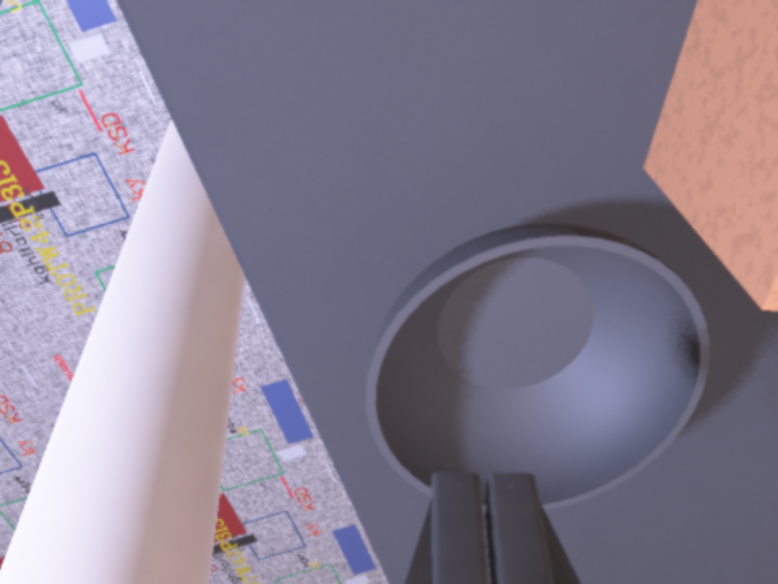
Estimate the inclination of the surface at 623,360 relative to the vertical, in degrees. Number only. 48
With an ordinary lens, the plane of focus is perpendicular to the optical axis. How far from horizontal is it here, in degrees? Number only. 32
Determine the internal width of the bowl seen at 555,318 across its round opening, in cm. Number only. 8
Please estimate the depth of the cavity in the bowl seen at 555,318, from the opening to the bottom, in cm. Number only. 3
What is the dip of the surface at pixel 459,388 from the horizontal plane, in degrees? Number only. 35
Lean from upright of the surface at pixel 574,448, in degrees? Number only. 31
